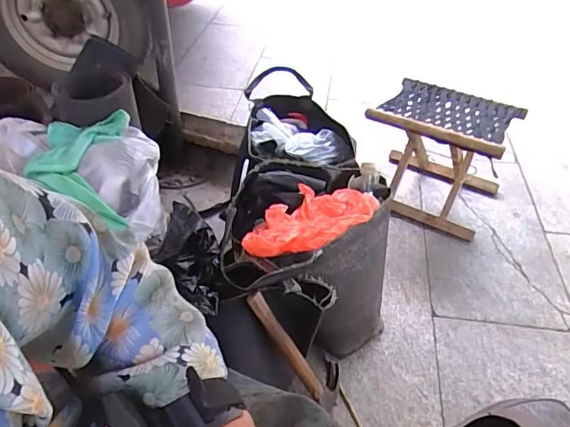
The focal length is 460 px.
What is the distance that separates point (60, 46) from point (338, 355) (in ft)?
5.205

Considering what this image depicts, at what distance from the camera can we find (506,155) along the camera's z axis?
1.443m

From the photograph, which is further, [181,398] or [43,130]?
[43,130]

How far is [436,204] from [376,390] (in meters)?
0.581

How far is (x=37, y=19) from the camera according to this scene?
168.7 cm

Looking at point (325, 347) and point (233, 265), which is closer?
point (233, 265)

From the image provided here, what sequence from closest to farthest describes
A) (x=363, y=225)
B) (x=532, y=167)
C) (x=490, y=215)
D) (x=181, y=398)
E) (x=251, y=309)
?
(x=181, y=398), (x=251, y=309), (x=363, y=225), (x=490, y=215), (x=532, y=167)

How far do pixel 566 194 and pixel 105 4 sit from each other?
167.4cm

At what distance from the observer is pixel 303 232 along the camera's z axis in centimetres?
71.2

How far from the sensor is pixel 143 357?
12.26 inches

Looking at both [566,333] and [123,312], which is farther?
[566,333]

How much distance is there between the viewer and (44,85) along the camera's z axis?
1.761 meters

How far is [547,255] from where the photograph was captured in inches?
41.42

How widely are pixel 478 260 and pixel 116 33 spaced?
1.566 m

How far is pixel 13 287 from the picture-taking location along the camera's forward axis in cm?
26.2

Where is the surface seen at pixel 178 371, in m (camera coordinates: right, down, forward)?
(-0.069, 0.103, 0.302)

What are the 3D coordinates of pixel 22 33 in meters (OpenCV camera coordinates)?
(-0.951, -0.653, 1.724)

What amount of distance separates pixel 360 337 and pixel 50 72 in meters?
1.577

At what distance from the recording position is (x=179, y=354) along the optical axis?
30.8 cm

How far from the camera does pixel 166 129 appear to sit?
140.2 centimetres

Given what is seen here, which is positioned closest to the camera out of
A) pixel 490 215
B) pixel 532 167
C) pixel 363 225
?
pixel 363 225

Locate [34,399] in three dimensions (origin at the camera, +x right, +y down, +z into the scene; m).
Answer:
(-0.130, 0.097, 0.245)

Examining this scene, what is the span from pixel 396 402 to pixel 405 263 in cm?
35.8
